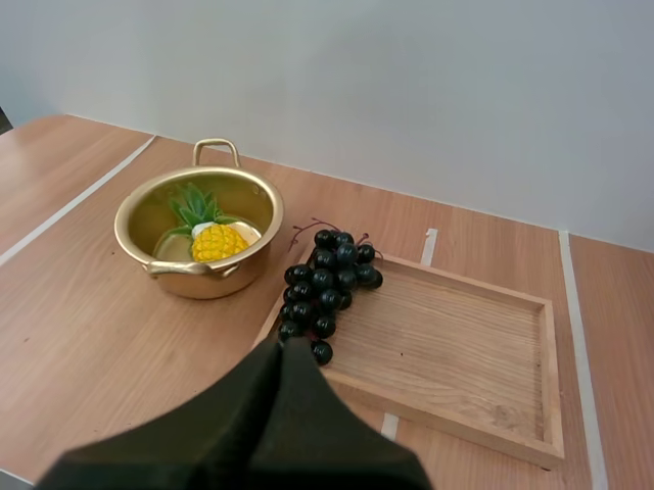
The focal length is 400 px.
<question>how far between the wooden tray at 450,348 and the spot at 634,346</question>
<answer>19.5cm</answer>
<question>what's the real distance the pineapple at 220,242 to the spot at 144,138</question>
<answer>34.3cm</answer>
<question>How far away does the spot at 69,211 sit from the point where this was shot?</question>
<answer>49.7cm</answer>
